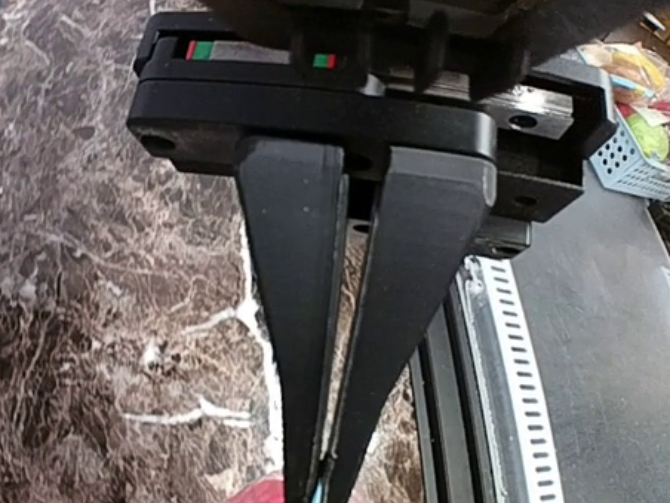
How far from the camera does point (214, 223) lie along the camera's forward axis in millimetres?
332

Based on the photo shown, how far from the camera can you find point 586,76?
93 millimetres

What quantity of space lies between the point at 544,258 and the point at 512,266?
0.056m

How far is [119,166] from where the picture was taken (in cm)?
32.5

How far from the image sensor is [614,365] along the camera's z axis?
435 mm

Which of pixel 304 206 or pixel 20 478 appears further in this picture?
pixel 20 478

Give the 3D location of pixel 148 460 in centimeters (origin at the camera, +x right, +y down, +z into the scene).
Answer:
(-9.4, 10.6, 23.1)

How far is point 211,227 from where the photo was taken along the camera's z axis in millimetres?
330

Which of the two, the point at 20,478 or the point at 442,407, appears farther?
the point at 442,407

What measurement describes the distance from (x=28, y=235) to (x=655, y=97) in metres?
0.760

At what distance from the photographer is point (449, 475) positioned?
0.978 feet

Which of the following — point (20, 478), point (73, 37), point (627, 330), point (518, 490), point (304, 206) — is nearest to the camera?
point (304, 206)

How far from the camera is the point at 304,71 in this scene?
0.091 meters

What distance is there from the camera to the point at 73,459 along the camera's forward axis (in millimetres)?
214

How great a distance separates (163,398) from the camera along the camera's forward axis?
0.832ft

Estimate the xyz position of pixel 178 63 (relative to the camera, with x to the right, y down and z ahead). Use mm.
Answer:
(-30, -38, 93)

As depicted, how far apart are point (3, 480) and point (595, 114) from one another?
0.272 m

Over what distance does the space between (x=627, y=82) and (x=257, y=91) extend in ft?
2.299

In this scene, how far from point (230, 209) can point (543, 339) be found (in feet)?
0.910

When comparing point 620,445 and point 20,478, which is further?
point 620,445

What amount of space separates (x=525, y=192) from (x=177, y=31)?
87 mm

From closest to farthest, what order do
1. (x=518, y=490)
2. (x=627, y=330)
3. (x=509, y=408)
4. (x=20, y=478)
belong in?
(x=20, y=478) < (x=518, y=490) < (x=509, y=408) < (x=627, y=330)

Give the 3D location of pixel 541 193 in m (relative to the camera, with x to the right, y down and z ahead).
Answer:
(0.050, -0.014, 0.116)
